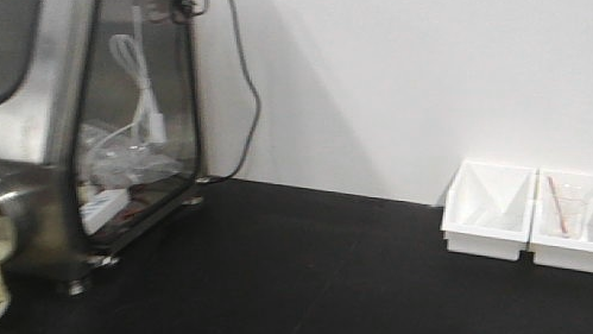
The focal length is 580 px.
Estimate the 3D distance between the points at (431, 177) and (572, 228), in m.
0.31
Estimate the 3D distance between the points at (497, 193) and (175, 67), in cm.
80.3
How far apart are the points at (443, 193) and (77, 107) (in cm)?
75.1
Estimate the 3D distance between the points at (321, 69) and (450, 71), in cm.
28.6
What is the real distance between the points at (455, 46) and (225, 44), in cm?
53.1
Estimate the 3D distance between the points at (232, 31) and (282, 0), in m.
0.15
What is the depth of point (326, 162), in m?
1.38
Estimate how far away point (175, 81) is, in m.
1.39
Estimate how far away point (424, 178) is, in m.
1.31
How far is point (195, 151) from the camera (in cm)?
146.8
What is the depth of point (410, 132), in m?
1.28
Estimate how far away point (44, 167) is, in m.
0.90
